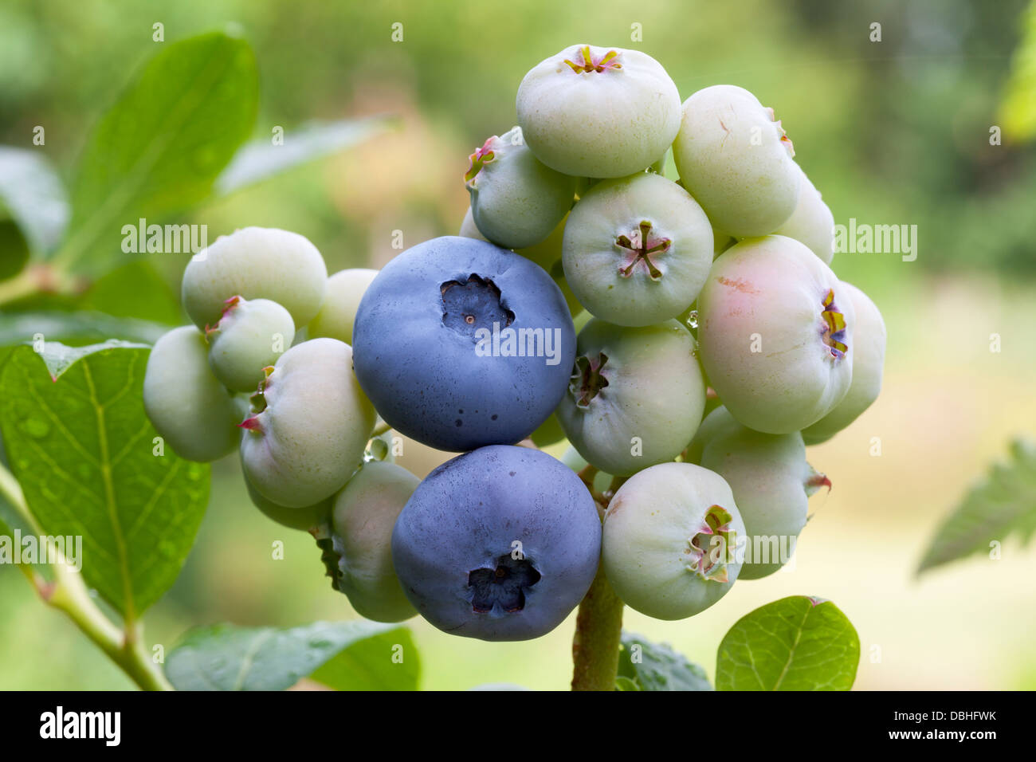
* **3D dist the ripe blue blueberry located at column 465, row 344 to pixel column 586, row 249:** 11 millimetres
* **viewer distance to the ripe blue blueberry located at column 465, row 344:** 89 millimetres
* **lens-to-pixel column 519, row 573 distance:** 89 millimetres
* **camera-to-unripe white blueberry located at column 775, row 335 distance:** 89 millimetres
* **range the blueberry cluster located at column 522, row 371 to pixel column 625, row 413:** 8 millimetres
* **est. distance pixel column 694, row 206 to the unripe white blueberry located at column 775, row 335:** 11 millimetres
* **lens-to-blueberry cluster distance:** 88 millimetres
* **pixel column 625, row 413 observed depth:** 90 millimetres
